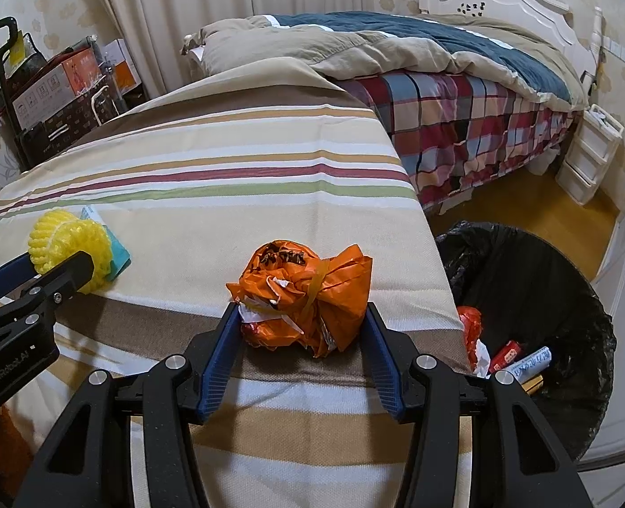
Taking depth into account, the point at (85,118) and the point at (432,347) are 1248mm apart.
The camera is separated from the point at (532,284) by 248mm.
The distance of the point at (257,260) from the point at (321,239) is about 53mm.
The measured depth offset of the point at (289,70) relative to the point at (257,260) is 157mm.
